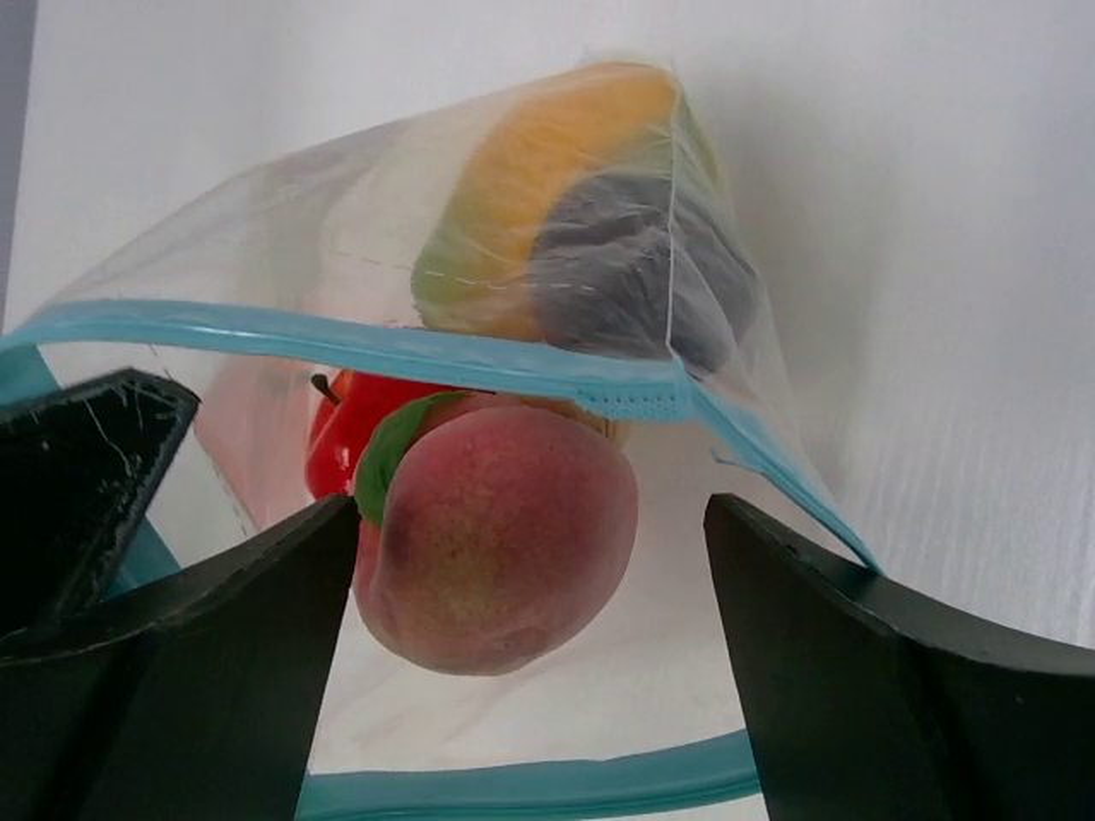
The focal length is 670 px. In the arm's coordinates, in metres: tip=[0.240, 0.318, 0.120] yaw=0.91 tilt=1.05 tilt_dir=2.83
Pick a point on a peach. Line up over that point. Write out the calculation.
Peach: at (497, 548)
Going straight down, the gripper lands at: (530, 507)
Error right in the picture ≈ 0.004 m
Error up in the picture ≈ -0.007 m
Picture right, in the arm's axes = (cos(yaw), sin(yaw)) = (cos(0.91), sin(0.91)) = (0.614, 0.790)
Picture up, in the arm's axes = (-sin(yaw), cos(yaw)) = (-0.790, 0.614)
Move = error right × picture right + error up × picture up = 0.004 × (0.614, 0.790) + (-0.007) × (-0.790, 0.614) = (0.008, -0.001) m
New position = tip + move = (0.240, 0.318) + (0.008, -0.001) = (0.248, 0.317) m
Length of the move = √(0.008² + (-0.001)²) = 0.008 m
Lined up before moving (within 0.02 m)? 0.008 < 0.02, so yes
